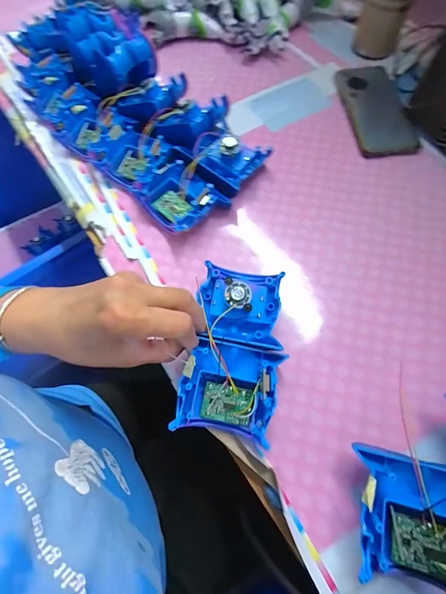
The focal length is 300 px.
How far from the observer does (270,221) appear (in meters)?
0.362

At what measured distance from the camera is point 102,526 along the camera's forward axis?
219 millimetres

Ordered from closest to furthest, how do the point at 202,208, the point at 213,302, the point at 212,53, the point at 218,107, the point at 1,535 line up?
1. the point at 1,535
2. the point at 213,302
3. the point at 202,208
4. the point at 218,107
5. the point at 212,53

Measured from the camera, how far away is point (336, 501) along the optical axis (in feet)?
0.800

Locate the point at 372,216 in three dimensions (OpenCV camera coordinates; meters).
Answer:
(0.181, -0.098, 0.360)

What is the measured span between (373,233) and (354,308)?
0.328 feet

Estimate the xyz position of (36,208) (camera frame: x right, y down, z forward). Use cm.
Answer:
(-53.2, -25.3, 84.6)

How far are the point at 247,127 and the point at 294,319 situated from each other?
28.7cm

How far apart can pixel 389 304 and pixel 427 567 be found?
0.212 meters

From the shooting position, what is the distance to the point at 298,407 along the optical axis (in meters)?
0.276

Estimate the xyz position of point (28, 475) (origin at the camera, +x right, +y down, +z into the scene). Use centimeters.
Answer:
(-13.5, 12.4, 20.6)

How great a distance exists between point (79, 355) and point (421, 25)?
0.647m

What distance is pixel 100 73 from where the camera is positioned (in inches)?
15.89

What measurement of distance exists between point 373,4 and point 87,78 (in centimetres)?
41.0

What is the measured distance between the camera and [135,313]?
0.208 metres

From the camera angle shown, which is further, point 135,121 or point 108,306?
point 135,121

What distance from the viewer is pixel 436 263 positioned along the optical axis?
0.329 metres

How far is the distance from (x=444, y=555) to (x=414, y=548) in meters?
0.017

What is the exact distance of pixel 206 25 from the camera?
0.480 metres

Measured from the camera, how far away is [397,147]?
0.389 meters

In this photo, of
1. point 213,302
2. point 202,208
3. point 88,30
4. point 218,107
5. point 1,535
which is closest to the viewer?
point 1,535

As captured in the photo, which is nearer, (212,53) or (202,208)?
(202,208)

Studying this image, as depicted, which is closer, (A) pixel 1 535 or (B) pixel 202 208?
(A) pixel 1 535
